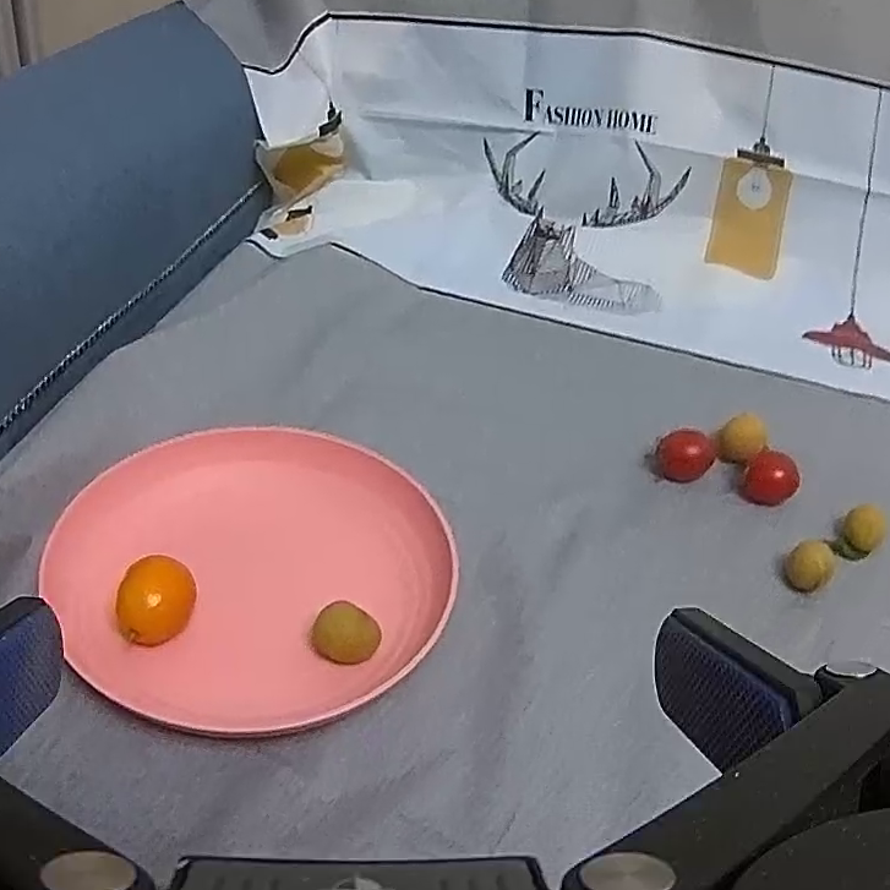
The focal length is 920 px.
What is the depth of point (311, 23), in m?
0.734
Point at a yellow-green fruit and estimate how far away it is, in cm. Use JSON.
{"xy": [344, 633], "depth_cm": 39.5}
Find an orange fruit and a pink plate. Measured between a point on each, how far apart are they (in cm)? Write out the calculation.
Orange fruit: pixel (154, 594), depth ~ 40.0 cm
Pink plate: pixel (283, 523), depth ~ 47.0 cm
Offset in the image plane ~ 5.8 cm
Depth offset = 47.0 - 40.0 = 7.0 cm
Distance = sqrt(offset in the image plane**2 + depth offset**2) = sqrt(5.8**2 + 7.0**2) = 9.1 cm
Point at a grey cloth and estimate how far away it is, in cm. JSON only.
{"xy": [528, 738], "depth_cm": 37.2}
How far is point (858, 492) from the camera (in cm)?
49.7
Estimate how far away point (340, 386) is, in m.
0.586
